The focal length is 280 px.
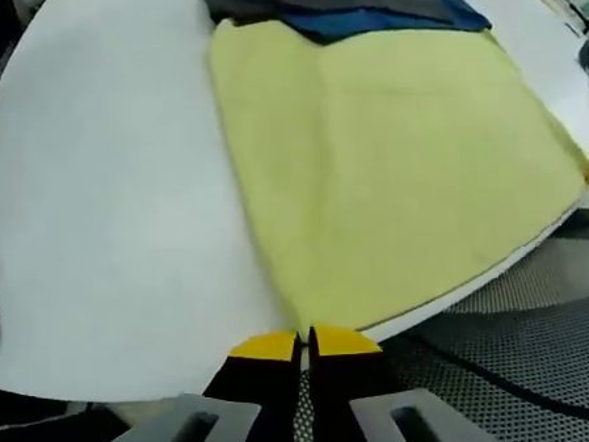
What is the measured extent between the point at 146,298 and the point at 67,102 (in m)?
0.182

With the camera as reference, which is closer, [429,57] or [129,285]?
[129,285]

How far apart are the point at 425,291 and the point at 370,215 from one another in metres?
0.057

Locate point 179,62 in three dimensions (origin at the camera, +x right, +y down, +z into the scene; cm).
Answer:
(-9.1, -12.3, 17.9)

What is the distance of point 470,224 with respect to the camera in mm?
164

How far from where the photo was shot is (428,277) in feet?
0.496

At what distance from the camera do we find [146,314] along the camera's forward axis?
0.133m

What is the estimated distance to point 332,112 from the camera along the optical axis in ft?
0.571

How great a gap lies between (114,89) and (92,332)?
6.96 inches

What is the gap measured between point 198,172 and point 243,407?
0.432ft

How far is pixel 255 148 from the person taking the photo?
16.2cm

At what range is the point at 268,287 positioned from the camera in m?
0.144

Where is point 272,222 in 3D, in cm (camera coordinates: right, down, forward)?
(-1.2, 0.1, 15.2)

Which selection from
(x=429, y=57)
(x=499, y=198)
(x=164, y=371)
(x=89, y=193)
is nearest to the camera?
(x=164, y=371)

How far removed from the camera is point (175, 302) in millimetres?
137

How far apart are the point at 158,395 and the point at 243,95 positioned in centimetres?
19.6

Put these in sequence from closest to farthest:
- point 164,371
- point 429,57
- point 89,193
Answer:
point 164,371 → point 89,193 → point 429,57

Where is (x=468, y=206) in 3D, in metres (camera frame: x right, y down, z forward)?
(0.122, -0.008, 0.167)

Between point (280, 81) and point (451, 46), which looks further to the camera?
point (451, 46)

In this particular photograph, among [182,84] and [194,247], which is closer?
[194,247]

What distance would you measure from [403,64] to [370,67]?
0.035 meters

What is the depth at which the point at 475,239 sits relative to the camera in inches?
6.36

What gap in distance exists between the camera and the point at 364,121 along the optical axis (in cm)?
17.5
